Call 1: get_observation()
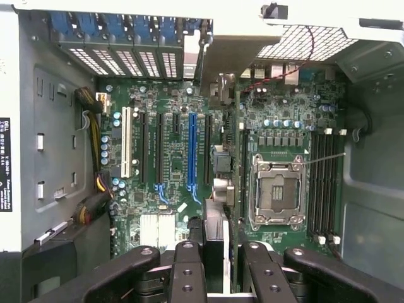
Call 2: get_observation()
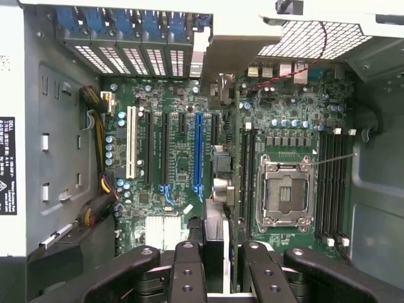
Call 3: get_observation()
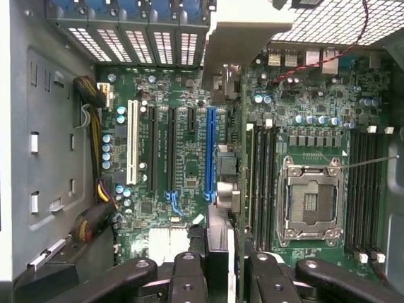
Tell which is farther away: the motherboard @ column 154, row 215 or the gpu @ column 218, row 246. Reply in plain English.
Measured from the camera, the farther of the motherboard @ column 154, row 215 and the gpu @ column 218, row 246 is the motherboard.
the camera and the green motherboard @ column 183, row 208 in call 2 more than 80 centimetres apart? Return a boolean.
false
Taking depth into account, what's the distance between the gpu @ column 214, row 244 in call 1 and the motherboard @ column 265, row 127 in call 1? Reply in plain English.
A straight line from the gpu @ column 214, row 244 in call 1 to the motherboard @ column 265, row 127 in call 1 would be 23.9 centimetres long.
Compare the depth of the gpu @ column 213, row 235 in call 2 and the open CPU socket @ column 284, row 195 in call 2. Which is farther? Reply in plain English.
Ranking the gpu @ column 213, row 235 in call 2 and the open CPU socket @ column 284, row 195 in call 2 by depth, the farther comes out as the open CPU socket.
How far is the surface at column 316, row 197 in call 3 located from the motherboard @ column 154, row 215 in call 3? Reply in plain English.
The segment joining the surface at column 316, row 197 in call 3 and the motherboard @ column 154, row 215 in call 3 has a length of 18.1 centimetres.
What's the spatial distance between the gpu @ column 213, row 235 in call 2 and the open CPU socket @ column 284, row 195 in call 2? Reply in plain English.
The segment joining the gpu @ column 213, row 235 in call 2 and the open CPU socket @ column 284, row 195 in call 2 has a length of 23.0 centimetres.
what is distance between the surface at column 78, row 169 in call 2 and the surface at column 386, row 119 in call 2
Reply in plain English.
The direct distance between the surface at column 78, row 169 in call 2 and the surface at column 386, row 119 in call 2 works out to 34.2 centimetres.
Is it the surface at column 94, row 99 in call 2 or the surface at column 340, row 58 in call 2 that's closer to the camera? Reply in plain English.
The nearer to the camera, of the surface at column 94, row 99 in call 2 and the surface at column 340, row 58 in call 2, is the surface at column 94, row 99 in call 2.
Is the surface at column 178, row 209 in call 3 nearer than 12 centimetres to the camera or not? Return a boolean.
false
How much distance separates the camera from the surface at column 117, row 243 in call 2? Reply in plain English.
The distance between the lens and the surface at column 117, row 243 in call 2 is 31.2 centimetres.
